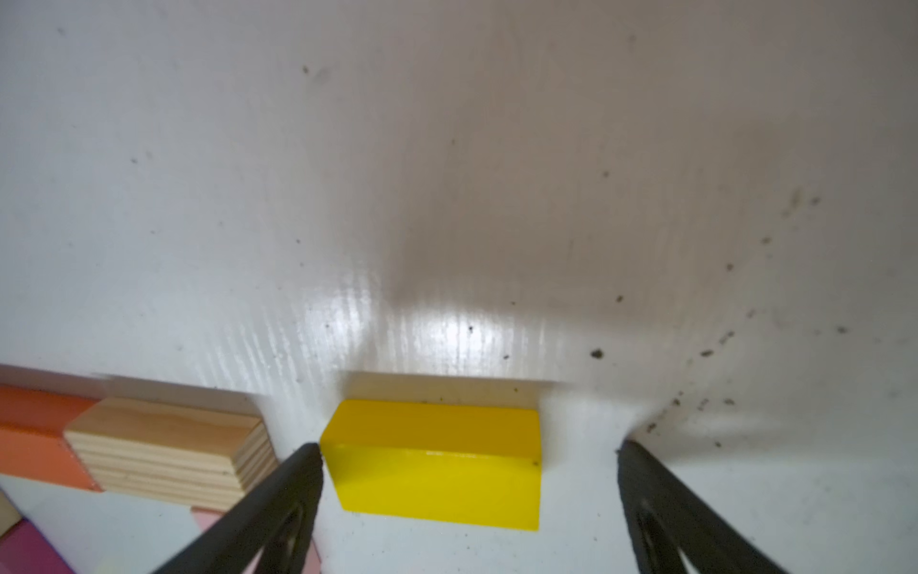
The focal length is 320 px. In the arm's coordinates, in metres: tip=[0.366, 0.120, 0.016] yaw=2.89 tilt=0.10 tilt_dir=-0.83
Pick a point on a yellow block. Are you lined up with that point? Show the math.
Yellow block: at (444, 463)
Going straight down, the gripper lands at: (466, 466)
Gap right in the image ≈ -0.006 m
Gap up in the image ≈ 0.010 m
Image right, in the arm's axes = (cos(yaw), sin(yaw)) = (cos(2.89), sin(2.89)) = (-0.969, 0.249)
Image up, in the arm's axes = (-sin(yaw), cos(yaw)) = (-0.249, -0.969)
Move = gap right × image right + gap up × image up = -0.006 × (-0.969, 0.249) + 0.010 × (-0.249, -0.969) = (0.003, -0.011) m
Target = tip + move = (0.366, 0.120) + (0.003, -0.011) = (0.369, 0.109) m
Length of the move = √(0.003² + (-0.011)²) = 0.011 m
Lined up (within 0.02 m)? 0.011 < 0.02, so yes
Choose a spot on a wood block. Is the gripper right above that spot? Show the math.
Wood block: at (170, 453)
Going straight down, the gripper lands at: (466, 466)
Gap right in the image ≈ -0.094 m
Gap up in the image ≈ -0.001 m
Image right, in the arm's axes = (cos(yaw), sin(yaw)) = (cos(2.89), sin(2.89)) = (-0.969, 0.249)
Image up, in the arm's axes = (-sin(yaw), cos(yaw)) = (-0.249, -0.969)
Move = gap right × image right + gap up × image up = -0.094 × (-0.969, 0.249) + (-0.001) × (-0.249, -0.969) = (0.091, -0.022) m
Target = tip + move = (0.366, 0.120) + (0.091, -0.022) = (0.457, 0.098) m
Length of the move = √(0.091² + (-0.022)²) = 0.094 m
Lined up (within 0.02 m)? 0.094 ≥ 0.02, so no
